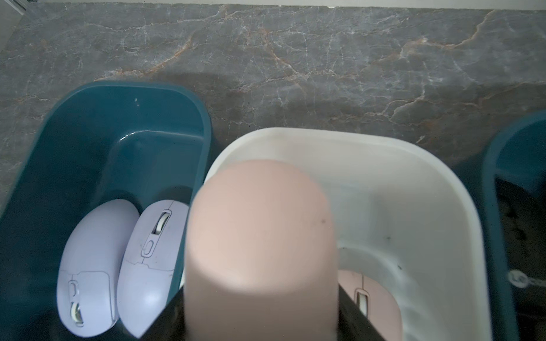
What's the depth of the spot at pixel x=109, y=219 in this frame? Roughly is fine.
18 centimetres

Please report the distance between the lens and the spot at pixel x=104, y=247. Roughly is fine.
16 centimetres

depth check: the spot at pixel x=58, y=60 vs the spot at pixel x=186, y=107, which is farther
the spot at pixel x=58, y=60

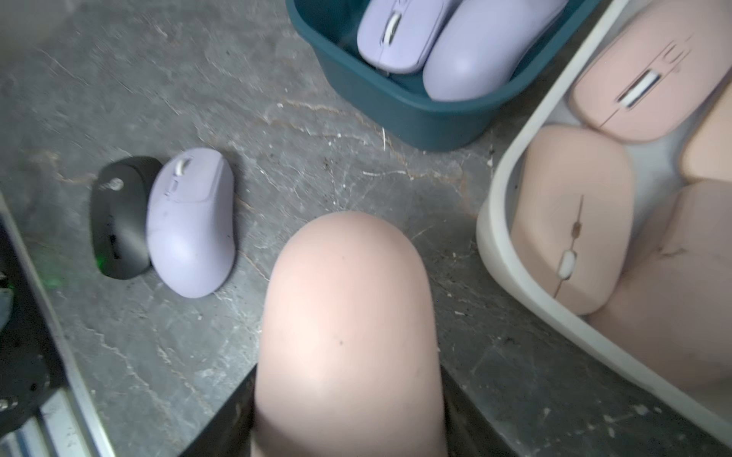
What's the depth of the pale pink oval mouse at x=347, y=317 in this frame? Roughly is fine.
7 centimetres

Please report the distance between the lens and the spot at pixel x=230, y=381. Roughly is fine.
18 centimetres

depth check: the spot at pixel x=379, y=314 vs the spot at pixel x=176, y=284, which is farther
the spot at pixel x=176, y=284

